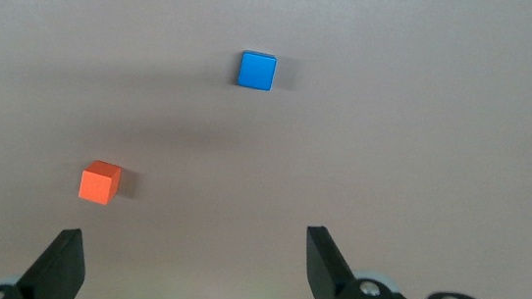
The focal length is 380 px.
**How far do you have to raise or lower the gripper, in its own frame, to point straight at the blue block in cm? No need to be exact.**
up by 5 cm

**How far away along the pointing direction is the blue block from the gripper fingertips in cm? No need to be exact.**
40 cm

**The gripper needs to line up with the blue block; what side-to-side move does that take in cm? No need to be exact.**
right by 7 cm

